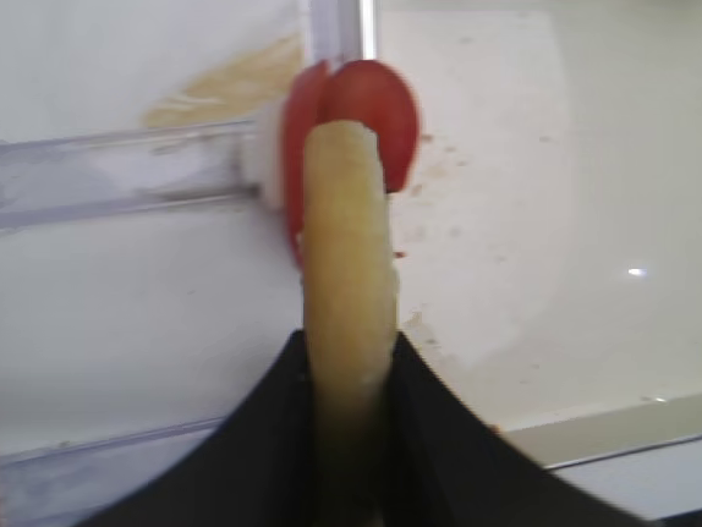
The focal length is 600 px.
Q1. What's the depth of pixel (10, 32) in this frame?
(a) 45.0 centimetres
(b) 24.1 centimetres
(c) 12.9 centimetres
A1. b

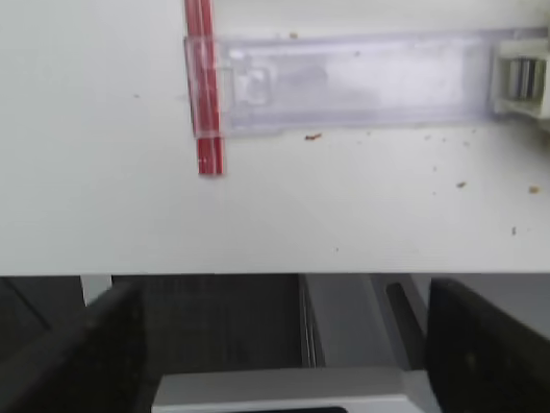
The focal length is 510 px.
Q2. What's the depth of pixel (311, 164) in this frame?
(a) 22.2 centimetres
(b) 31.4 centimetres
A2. a

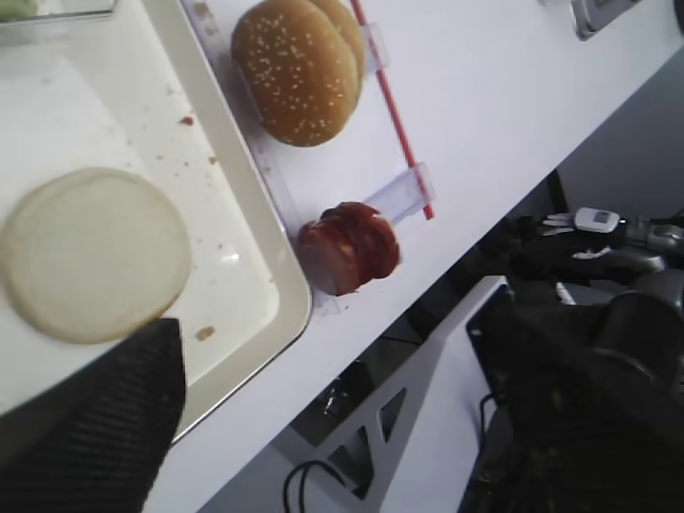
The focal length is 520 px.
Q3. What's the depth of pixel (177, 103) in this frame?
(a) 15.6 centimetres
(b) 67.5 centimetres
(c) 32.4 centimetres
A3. c

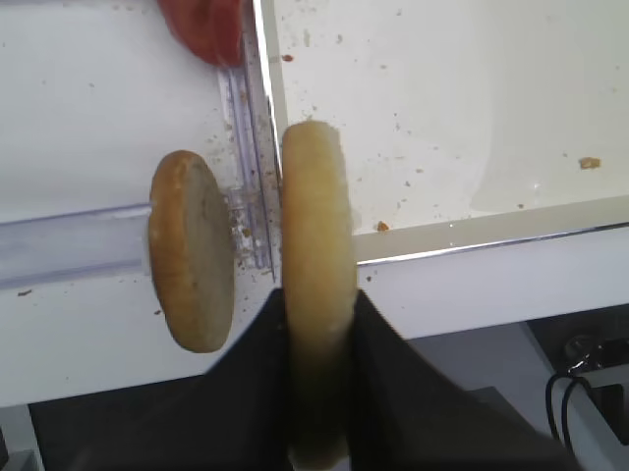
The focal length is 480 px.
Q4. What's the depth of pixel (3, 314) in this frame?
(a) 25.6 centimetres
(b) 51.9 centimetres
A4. a

